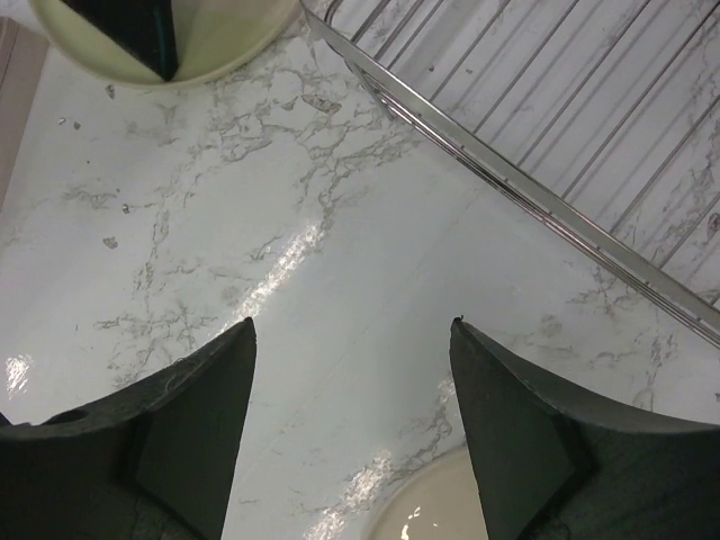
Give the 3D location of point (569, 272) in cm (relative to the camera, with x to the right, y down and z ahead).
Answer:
(12.3, 0.1, 25.4)

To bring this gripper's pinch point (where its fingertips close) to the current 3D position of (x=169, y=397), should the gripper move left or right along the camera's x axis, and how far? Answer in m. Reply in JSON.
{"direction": "left", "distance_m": 0.035}

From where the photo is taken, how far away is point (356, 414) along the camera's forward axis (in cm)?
26.6

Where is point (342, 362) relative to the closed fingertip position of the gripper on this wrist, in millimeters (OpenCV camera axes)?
(-8, 35, 120)

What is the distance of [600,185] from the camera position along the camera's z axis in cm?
25.4

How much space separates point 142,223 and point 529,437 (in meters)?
0.280

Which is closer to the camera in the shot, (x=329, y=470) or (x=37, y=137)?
(x=329, y=470)

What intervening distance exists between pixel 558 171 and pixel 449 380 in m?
0.139

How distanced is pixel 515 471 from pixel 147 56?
0.951 feet

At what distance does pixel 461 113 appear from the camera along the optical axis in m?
0.267

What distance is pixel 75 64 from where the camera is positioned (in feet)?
0.933

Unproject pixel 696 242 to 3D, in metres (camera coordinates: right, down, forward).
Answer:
(0.191, -0.016, 0.246)

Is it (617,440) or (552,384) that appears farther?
(552,384)

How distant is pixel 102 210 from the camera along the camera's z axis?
0.295 m

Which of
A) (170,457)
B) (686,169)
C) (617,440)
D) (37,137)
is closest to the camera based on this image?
(617,440)

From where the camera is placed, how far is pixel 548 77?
26.1cm

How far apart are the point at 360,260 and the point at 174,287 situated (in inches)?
4.84

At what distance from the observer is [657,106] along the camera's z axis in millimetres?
252

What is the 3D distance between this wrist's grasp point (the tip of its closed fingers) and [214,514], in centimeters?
6.6

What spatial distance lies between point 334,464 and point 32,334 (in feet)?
0.736

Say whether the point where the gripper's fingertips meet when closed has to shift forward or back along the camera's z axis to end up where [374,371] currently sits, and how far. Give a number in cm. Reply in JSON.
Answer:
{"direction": "forward", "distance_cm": 11.7}

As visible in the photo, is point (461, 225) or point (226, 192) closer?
point (461, 225)

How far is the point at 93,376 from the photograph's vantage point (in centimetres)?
29.1

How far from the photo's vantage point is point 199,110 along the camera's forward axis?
0.950ft

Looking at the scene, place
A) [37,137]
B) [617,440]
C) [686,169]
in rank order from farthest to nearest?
[37,137] > [686,169] > [617,440]

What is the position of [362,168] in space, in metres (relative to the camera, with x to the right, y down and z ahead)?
(0.003, -0.064, 0.273)

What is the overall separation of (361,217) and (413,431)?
13.2 cm
